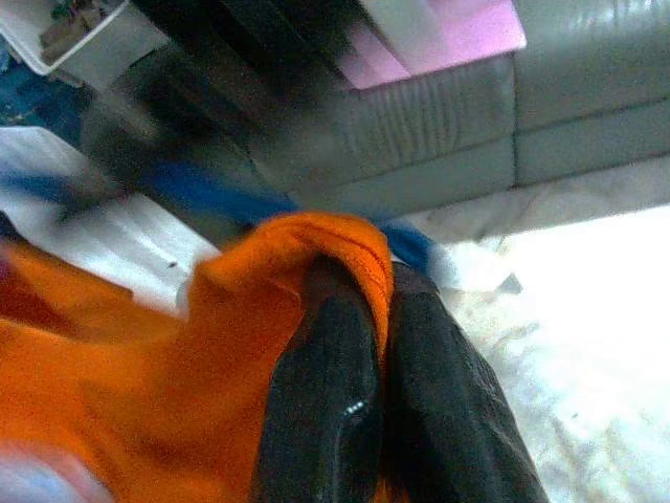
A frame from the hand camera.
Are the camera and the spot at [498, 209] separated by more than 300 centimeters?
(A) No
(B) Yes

A

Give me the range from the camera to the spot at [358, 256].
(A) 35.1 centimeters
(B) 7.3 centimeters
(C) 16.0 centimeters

B

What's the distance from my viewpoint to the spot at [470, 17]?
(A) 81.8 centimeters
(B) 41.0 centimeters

A

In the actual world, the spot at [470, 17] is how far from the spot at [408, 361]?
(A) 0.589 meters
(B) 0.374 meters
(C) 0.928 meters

C

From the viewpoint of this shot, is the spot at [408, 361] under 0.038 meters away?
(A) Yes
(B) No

B

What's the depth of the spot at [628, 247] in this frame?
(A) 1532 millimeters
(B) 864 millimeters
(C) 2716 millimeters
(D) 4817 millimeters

B

